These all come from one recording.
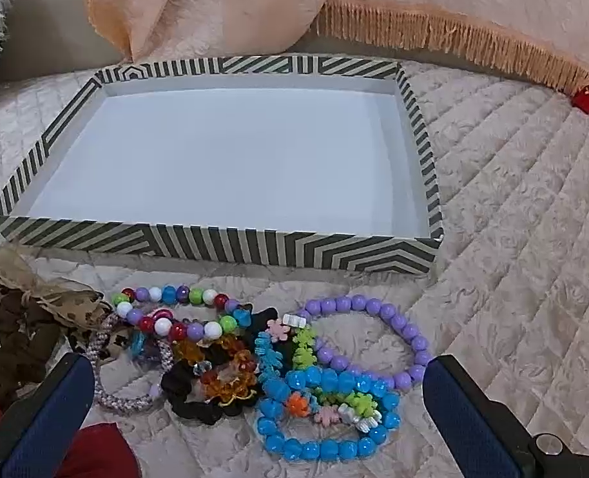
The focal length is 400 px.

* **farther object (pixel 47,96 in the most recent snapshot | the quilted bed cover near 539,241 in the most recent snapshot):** pixel 47,96 in the most recent snapshot
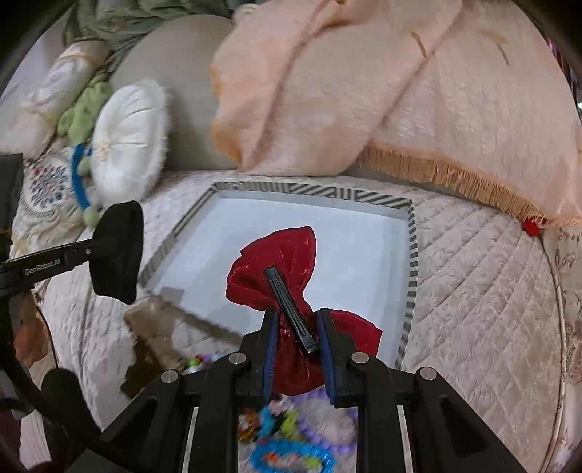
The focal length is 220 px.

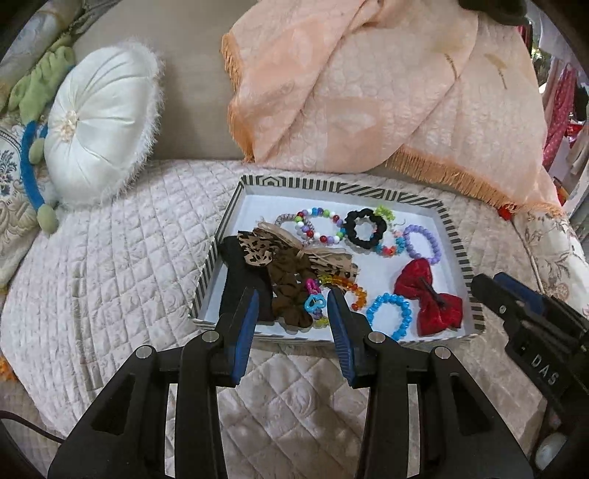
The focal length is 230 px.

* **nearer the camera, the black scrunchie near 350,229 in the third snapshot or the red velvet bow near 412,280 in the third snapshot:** red velvet bow
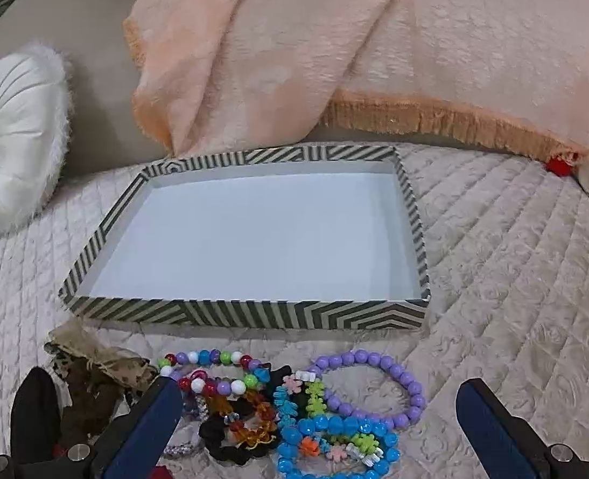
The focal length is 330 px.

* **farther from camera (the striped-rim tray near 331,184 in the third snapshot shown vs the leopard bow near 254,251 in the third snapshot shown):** striped-rim tray
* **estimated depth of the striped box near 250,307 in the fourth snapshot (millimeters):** 226
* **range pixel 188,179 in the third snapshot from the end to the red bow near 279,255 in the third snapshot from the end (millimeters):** 512
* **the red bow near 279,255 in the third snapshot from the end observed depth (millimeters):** 132
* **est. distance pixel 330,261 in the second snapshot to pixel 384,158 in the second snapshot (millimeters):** 198
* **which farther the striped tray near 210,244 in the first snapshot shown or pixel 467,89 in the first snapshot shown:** pixel 467,89 in the first snapshot shown
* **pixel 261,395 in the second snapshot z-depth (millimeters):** 61
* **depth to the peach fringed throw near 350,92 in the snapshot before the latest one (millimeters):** 310
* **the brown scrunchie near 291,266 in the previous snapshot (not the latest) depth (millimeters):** 234
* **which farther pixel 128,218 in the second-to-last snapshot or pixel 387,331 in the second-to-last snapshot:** pixel 128,218 in the second-to-last snapshot
